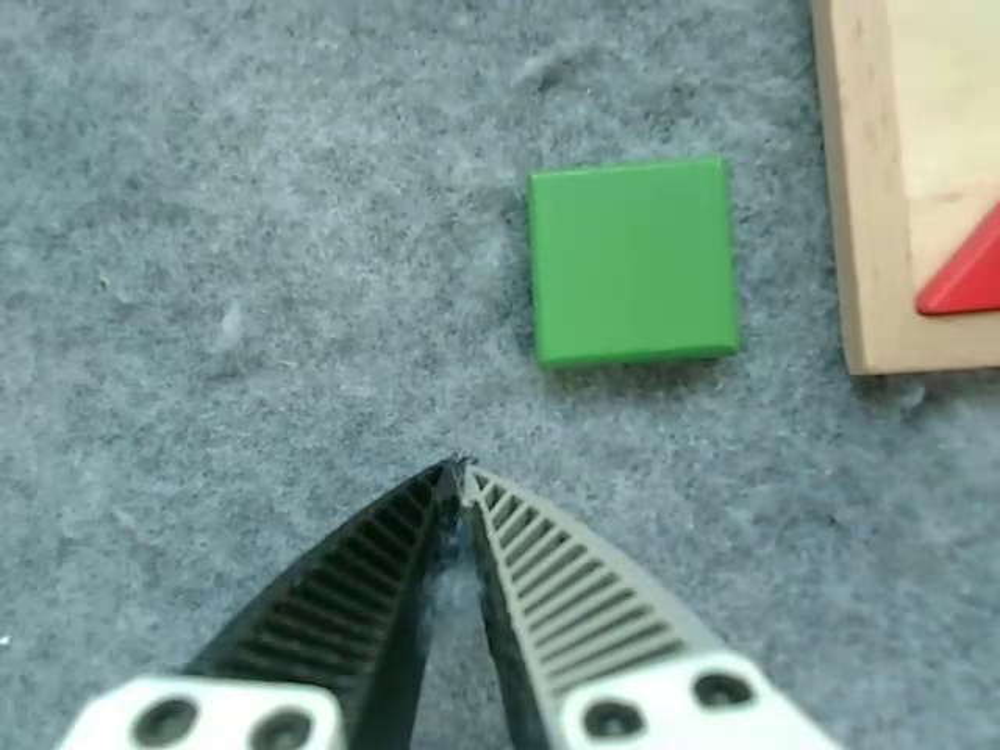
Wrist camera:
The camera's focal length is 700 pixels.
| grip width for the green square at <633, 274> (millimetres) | 34 |
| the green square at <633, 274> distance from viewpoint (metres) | 0.12 |
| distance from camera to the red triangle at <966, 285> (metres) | 0.12 |
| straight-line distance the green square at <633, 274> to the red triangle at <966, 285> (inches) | 2 |
